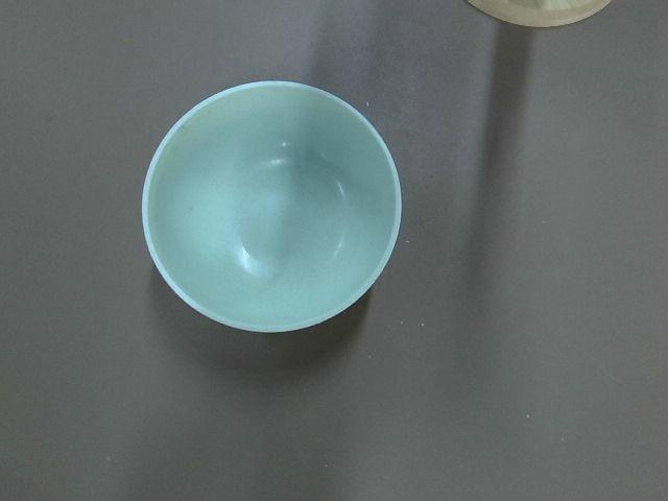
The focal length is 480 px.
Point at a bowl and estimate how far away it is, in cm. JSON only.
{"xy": [272, 197], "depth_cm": 30.5}
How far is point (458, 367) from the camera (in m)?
0.29
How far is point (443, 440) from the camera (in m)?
0.29
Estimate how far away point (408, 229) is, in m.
0.31
